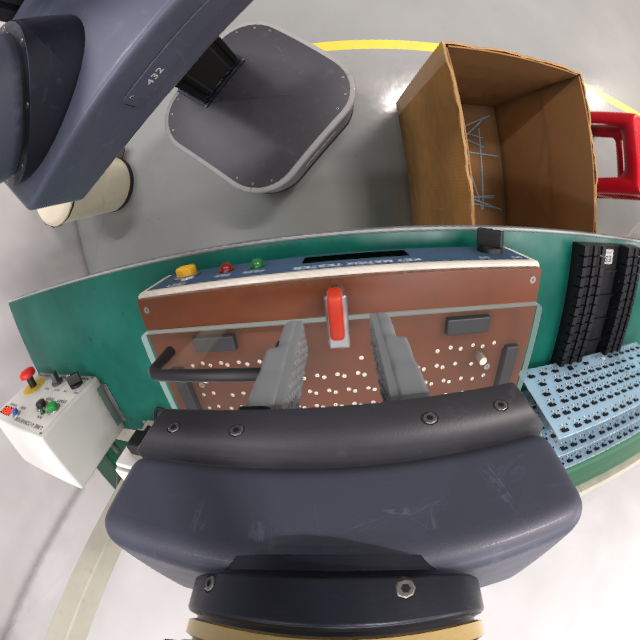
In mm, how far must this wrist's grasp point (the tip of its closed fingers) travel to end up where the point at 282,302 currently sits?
87

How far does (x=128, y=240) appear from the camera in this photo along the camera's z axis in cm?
104.8

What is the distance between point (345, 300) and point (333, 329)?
26 millimetres

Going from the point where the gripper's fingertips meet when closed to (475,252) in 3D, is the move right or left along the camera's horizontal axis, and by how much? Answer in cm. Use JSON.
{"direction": "right", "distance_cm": 14.3}

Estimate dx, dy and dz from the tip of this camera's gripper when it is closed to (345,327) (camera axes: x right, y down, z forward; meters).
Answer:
(0.008, -0.002, 0.045)

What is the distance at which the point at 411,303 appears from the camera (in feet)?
0.758

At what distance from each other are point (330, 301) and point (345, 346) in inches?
1.98

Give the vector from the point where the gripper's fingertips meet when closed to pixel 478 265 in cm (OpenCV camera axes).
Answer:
(12.7, -5.4, 5.8)

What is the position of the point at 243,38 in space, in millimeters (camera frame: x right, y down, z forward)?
(-218, -801, 518)

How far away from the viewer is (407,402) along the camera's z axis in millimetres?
73

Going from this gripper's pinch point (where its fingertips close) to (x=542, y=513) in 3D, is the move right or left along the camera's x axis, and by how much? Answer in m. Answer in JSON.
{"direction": "right", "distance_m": 0.032}

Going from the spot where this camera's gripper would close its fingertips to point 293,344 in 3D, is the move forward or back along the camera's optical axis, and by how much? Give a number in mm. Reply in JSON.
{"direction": "back", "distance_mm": 27}

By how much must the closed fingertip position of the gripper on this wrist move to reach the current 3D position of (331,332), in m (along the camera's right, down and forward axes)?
(-0.003, 0.001, 0.024)

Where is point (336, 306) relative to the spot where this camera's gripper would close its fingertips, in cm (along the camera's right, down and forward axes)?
(0.0, -1.5, 1.5)

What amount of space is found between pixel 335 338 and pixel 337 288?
3.3cm

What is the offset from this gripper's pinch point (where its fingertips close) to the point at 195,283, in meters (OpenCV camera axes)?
(-0.126, -0.041, 0.086)

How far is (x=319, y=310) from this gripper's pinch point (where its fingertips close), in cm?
7.7

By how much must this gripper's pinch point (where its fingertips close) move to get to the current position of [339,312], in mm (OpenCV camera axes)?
(2, -12, 17)

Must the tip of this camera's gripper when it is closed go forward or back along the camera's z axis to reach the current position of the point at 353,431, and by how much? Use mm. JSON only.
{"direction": "back", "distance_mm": 97}

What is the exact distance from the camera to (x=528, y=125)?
23.37 inches
